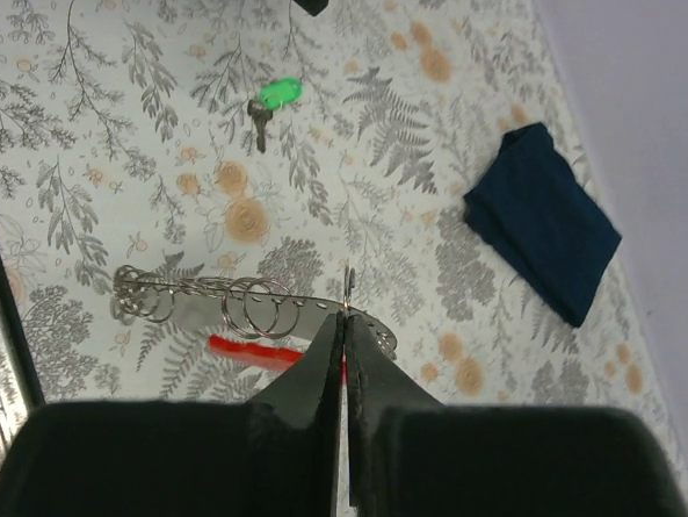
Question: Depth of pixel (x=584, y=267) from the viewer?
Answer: roughly 57.1 centimeters

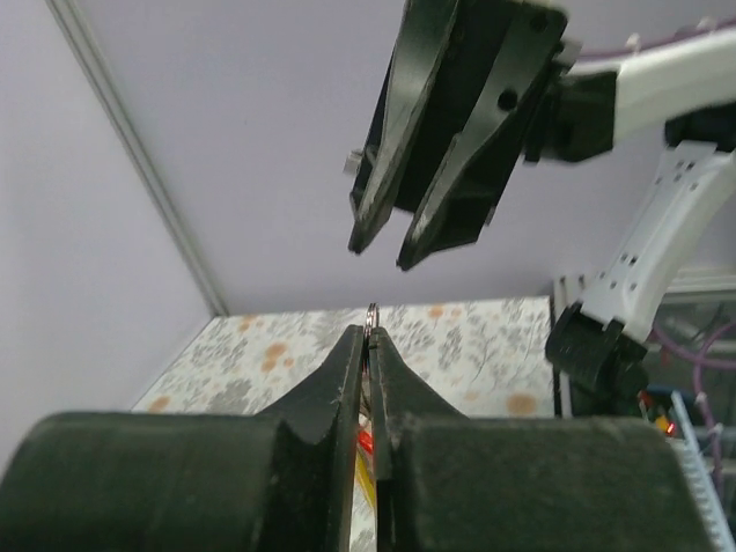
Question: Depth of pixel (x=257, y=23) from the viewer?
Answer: roughly 69.8 centimeters

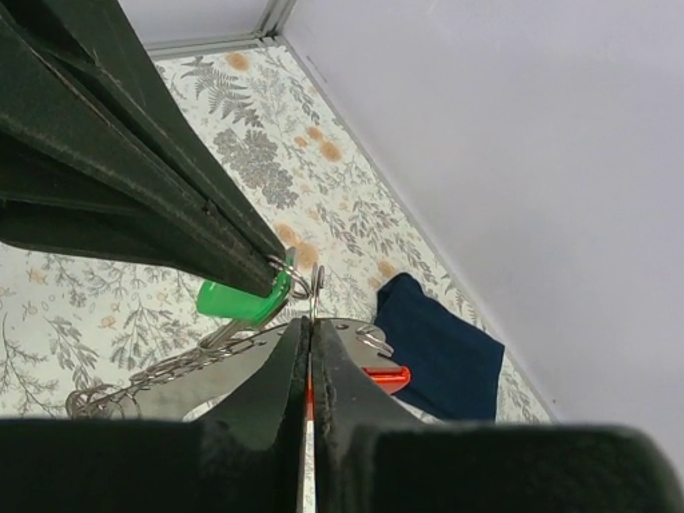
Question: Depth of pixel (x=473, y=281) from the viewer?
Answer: roughly 88.6 centimeters

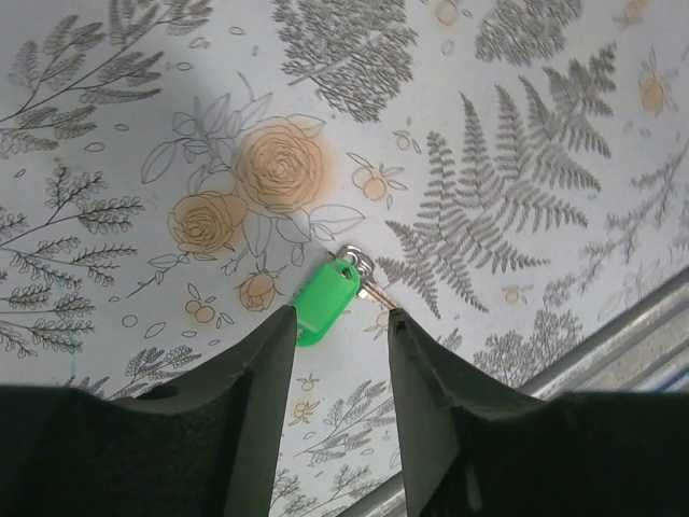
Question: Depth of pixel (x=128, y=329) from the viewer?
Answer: roughly 18.6 centimeters

